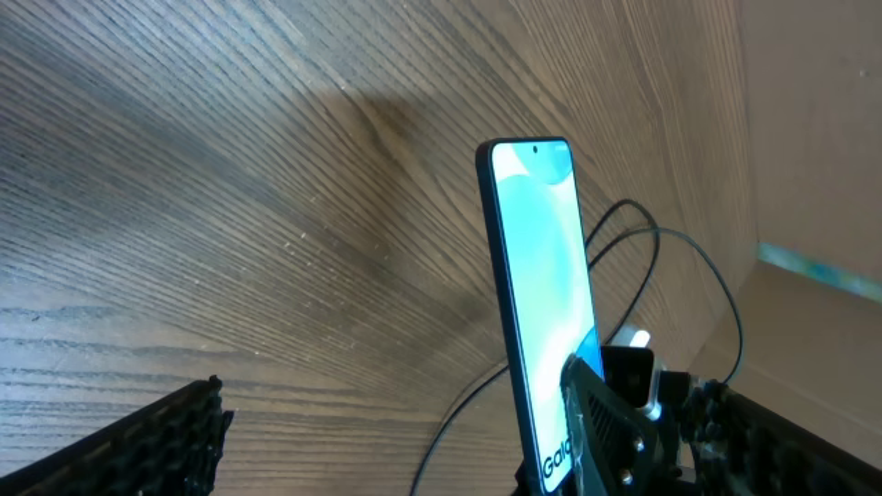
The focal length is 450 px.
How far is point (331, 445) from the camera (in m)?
0.353
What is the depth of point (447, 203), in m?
0.330
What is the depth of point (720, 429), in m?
0.084
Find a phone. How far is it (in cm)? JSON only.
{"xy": [525, 166], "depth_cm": 19.7}
